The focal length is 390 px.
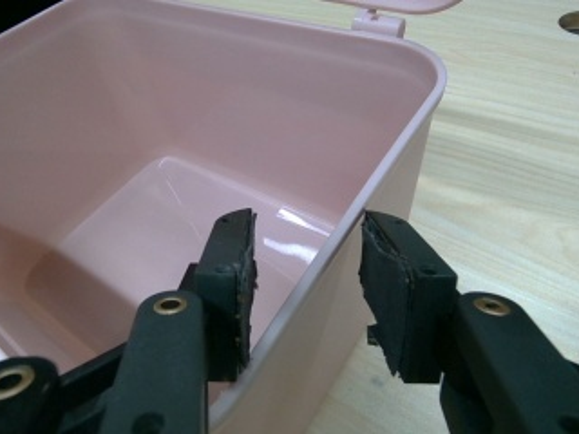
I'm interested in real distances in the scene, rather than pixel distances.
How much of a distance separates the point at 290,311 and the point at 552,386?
0.043 m

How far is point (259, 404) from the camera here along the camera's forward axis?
8.2 centimetres

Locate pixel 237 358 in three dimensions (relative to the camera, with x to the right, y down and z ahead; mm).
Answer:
(-10, 26, 73)

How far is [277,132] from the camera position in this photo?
228mm

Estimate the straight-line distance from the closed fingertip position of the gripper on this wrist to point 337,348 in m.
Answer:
0.070

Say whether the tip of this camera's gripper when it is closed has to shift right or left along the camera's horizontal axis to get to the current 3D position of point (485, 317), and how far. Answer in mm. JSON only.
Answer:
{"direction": "right", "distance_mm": 28}

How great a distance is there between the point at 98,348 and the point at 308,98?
17.8cm

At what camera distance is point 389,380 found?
19.5 centimetres

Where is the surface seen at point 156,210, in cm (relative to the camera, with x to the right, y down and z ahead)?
(-9.5, -0.5, 27.7)

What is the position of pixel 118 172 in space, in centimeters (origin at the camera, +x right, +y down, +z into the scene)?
(-12.7, -3.3, 28.6)

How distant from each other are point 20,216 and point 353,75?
213 millimetres

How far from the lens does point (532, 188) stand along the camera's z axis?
0.849 feet

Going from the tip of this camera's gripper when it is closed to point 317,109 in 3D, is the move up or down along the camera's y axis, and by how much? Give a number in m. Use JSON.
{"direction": "up", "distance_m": 0.061}

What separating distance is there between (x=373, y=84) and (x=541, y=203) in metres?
0.151

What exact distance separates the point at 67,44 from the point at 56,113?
4.1 cm

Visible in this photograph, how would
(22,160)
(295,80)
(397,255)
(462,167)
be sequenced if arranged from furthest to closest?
(462,167), (22,160), (295,80), (397,255)

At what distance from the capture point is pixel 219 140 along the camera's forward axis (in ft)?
0.867

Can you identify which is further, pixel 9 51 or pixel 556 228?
pixel 556 228

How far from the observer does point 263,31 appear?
18.6 centimetres

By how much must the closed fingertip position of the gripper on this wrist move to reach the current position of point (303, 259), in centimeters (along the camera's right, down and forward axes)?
(0.4, 1.9, 12.7)

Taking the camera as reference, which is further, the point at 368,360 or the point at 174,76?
the point at 174,76

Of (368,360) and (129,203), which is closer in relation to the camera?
(368,360)

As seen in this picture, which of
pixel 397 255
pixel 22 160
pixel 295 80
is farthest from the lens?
pixel 22 160

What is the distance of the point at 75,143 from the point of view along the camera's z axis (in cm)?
25.0

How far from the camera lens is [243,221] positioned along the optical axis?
9.4 cm

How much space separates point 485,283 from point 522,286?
0.018 metres

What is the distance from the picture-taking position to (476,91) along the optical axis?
0.327 m
